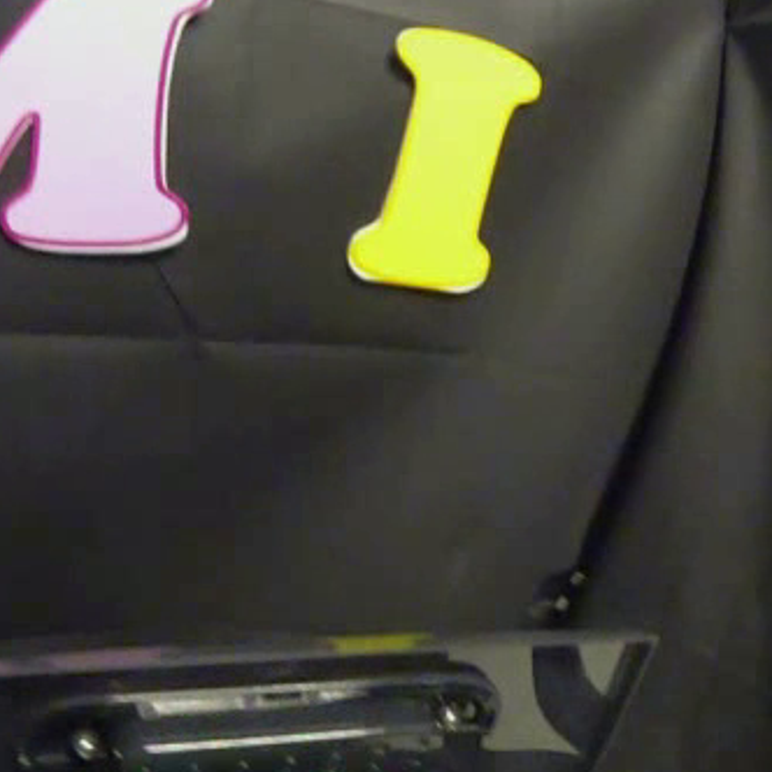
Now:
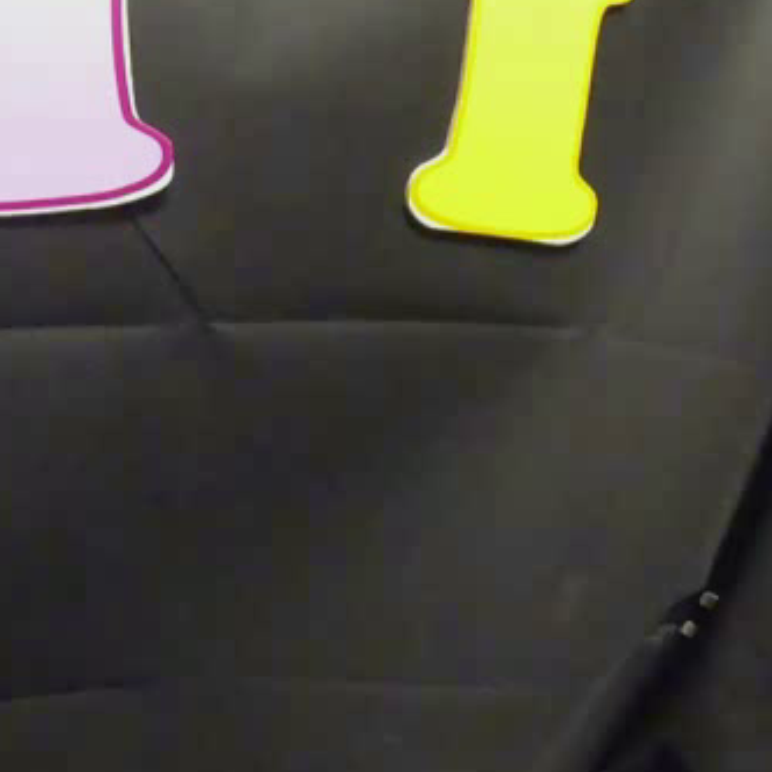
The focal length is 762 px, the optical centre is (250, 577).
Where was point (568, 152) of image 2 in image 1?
[472, 221]
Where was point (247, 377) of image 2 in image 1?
[222, 384]
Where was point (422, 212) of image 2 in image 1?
[358, 267]
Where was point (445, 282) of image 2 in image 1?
[372, 318]
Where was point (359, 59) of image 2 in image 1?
[327, 147]
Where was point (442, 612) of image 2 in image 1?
[358, 574]
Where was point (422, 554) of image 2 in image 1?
[343, 525]
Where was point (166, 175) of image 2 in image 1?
[181, 231]
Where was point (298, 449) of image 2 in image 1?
[255, 440]
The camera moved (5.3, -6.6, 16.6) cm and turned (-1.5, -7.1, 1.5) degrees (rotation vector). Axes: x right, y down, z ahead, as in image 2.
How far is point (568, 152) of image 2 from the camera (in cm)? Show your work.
In image 1: (472, 221)
Lens distortion: too large to triangulate
Depth by eye ≈ 42.9 cm
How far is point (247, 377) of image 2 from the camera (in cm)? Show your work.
In image 1: (222, 384)
Lens distortion: too large to triangulate
Depth by eye ≈ 49.9 cm
